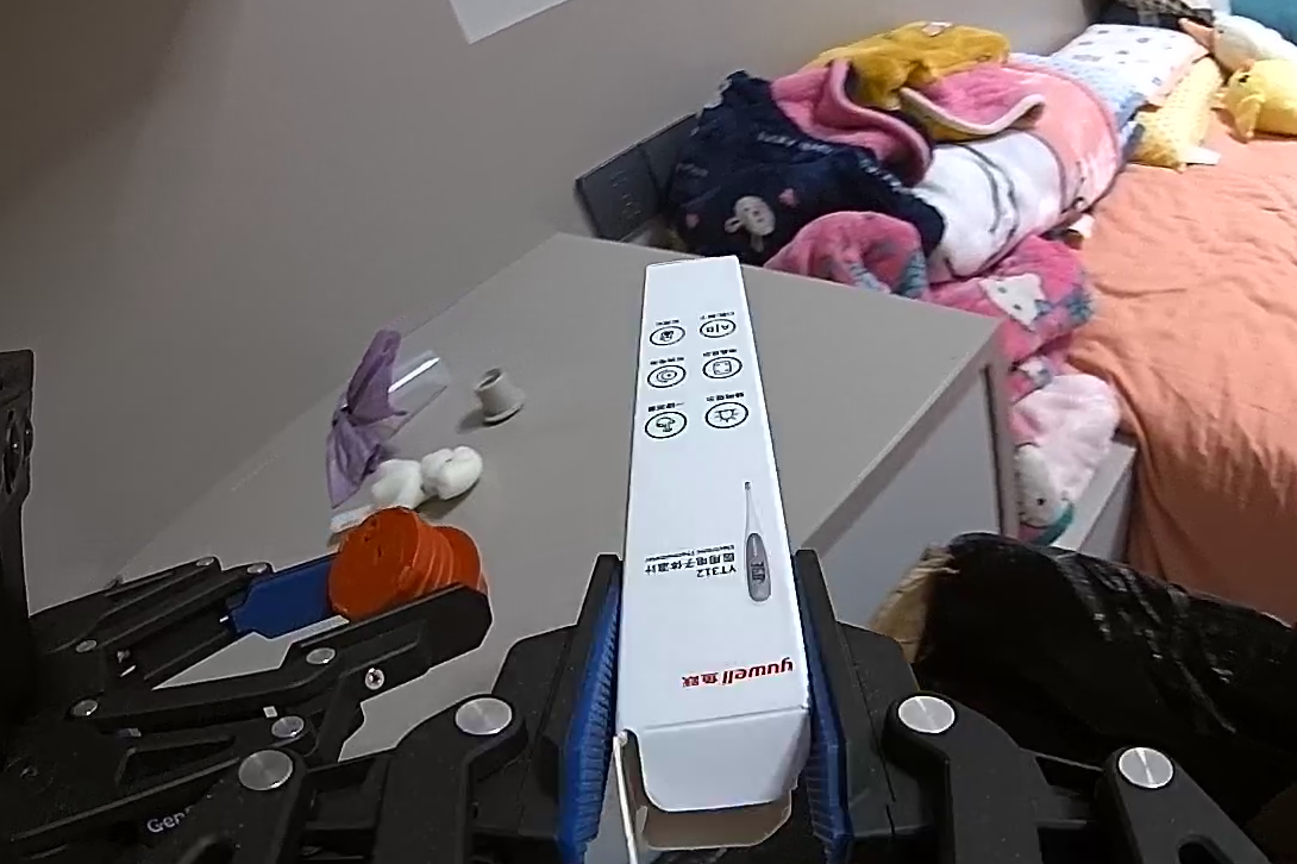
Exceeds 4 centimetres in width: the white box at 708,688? No
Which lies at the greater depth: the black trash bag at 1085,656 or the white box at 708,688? The black trash bag
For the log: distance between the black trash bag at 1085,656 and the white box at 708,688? 13.6 inches
